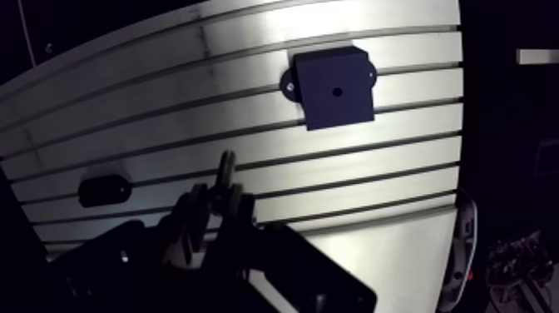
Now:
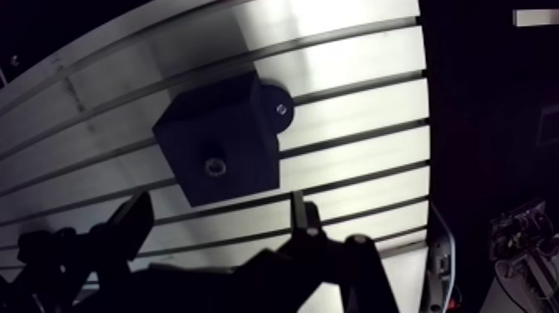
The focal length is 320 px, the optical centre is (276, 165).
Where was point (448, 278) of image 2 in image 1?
[471, 242]
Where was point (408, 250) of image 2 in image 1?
[440, 211]
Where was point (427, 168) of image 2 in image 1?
[459, 137]
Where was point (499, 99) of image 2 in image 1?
[501, 130]
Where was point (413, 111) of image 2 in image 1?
[452, 90]
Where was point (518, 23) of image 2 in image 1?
[521, 61]
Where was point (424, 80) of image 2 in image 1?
[461, 69]
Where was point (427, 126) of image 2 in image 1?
[461, 104]
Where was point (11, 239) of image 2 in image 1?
[69, 185]
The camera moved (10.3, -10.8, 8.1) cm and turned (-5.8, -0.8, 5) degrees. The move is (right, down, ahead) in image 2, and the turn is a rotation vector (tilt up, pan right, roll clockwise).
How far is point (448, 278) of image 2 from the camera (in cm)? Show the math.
In image 1: (471, 242)
Lens distortion: too large to triangulate
Depth by eye: about 38.5 cm
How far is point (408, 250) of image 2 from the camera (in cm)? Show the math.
In image 1: (440, 211)
Lens distortion: too large to triangulate
Depth by eye: about 37.9 cm
